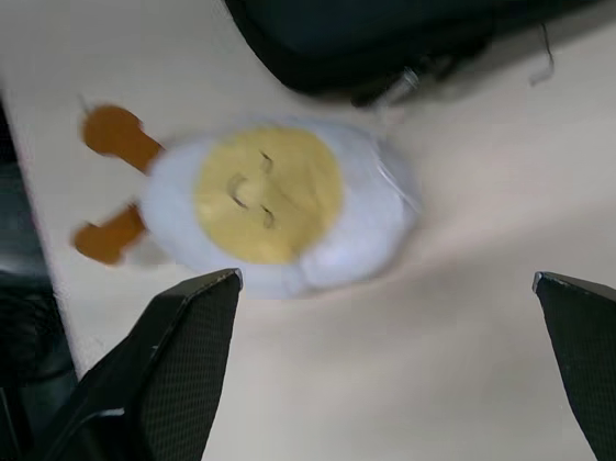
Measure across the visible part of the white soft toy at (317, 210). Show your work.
Real size ≈ 10.2 cm
Opposite edges: (142, 197), (416, 218)
Size in the image = sqrt((416 - 142)^2 + (218 - 197)^2) = 275 px
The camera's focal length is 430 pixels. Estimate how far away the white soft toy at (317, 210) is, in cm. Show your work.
Depth = focal length * real size / size in the image = 430 * 10.2 / 275 = 15.9 cm
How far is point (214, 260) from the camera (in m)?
0.152
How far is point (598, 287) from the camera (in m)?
0.087
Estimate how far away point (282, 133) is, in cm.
15.0
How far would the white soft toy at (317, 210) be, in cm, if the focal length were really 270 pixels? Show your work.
Depth = focal length * real size / size in the image = 270 * 10.2 / 275 = 10.0 cm
